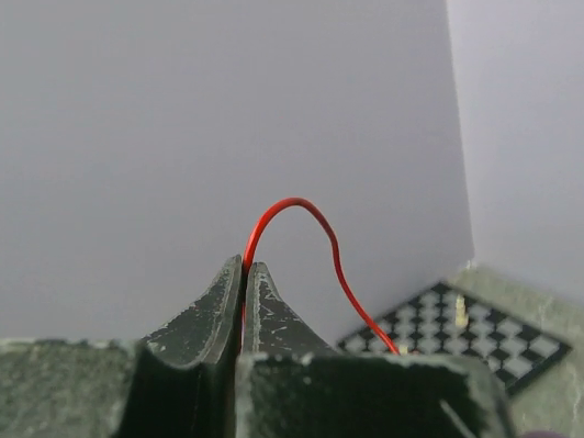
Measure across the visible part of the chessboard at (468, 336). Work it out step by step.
Actual span: about 31.4 cm
Edges: (397, 306), (547, 369)
Apparent span = sqrt((547 - 397)^2 + (369 - 306)^2) = 163 px
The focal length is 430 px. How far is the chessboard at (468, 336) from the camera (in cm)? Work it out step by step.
Distance = focal length * actual span / apparent span = 430 * 31.4 / 163 = 82.8 cm
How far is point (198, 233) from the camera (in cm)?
73.4
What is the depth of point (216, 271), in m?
0.77
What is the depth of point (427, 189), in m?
0.97
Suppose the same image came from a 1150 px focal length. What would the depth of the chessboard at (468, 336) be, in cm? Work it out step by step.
Distance = focal length * actual span / apparent span = 1150 * 31.4 / 163 = 221.5 cm
